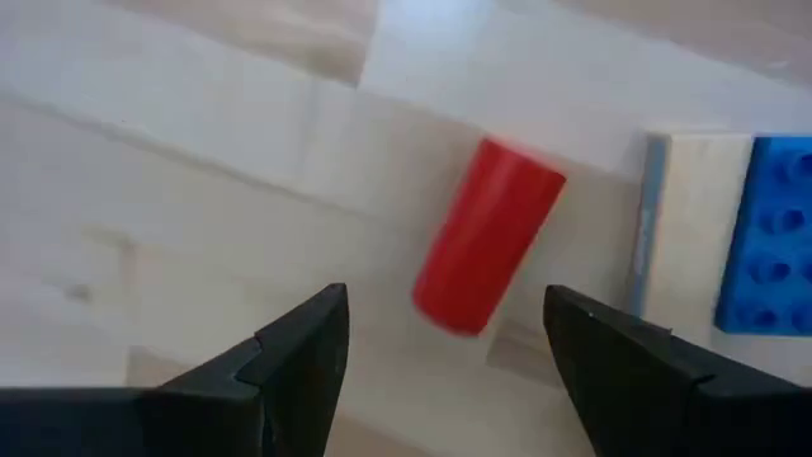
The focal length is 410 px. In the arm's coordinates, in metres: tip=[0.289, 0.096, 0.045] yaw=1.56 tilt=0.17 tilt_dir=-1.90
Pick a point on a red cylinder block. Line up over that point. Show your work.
Red cylinder block: pixel (489, 238)
Going straight down, the gripper lands at: (458, 262)
Offset right in the image ≈ 0.009 m
Offset up in the image ≈ 0.009 m
Image right, in the arm's axes = (cos(yaw), sin(yaw)) = (cos(1.56), sin(1.56)) = (0.011, 1.000)
Image up, in the arm's axes = (-sin(yaw), cos(yaw)) = (-1.000, 0.011)
Move = offset right * image right + offset up * image up = 0.009 * (0.011, 1.000) + 0.009 * (-1.000, 0.011) = (-0.009, 0.009) m
Goal = tip + move = (0.289, 0.096) + (-0.009, 0.009) = (0.280, 0.105) m
Length of the move = sqrt((-0.009)^2 + 0.009^2) = 0.013 m
Already lined up (within 0.02 m)? 0.013 < 0.02, so yes
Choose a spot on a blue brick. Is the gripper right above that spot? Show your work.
Blue brick: pixel (768, 235)
Going straight down, the gripper lands at: (458, 262)
Offset right in the image ≈ 0.095 m
Offset up in the image ≈ 0.011 m
Image right, in the arm's axes = (cos(yaw), sin(yaw)) = (cos(1.56), sin(1.56)) = (0.011, 1.000)
Image up, in the arm's axes = (-sin(yaw), cos(yaw)) = (-1.000, 0.011)
Move = offset right * image right + offset up * image up = 0.095 * (0.011, 1.000) + 0.011 * (-1.000, 0.011) = (-0.010, 0.095) m
Goal = tip + move = (0.289, 0.096) + (-0.010, 0.095) = (0.279, 0.191) m
Length of the move = sqrt((-0.010)^2 + 0.095^2) = 0.096 m
Lined up (within 0.02 m)? 0.096 >= 0.02, so no
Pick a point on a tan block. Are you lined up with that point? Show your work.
Tan block: pixel (687, 229)
Going straight down, the gripper lands at: (458, 262)
Offset right in the image ≈ 0.073 m
Offset up in the image ≈ 0.012 m
Image right, in the arm's axes = (cos(yaw), sin(yaw)) = (cos(1.56), sin(1.56)) = (0.011, 1.000)
Image up, in the arm's axes = (-sin(yaw), cos(yaw)) = (-1.000, 0.011)
Move = offset right * image right + offset up * image up = 0.073 * (0.011, 1.000) + 0.012 * (-1.000, 0.011) = (-0.011, 0.073) m
Goal = tip + move = (0.289, 0.096) + (-0.011, 0.073) = (0.278, 0.169) m
Length of the move = sqrt((-0.011)^2 + 0.073^2) = 0.074 m
Lined up (within 0.02 m)? 0.074 >= 0.02, so no
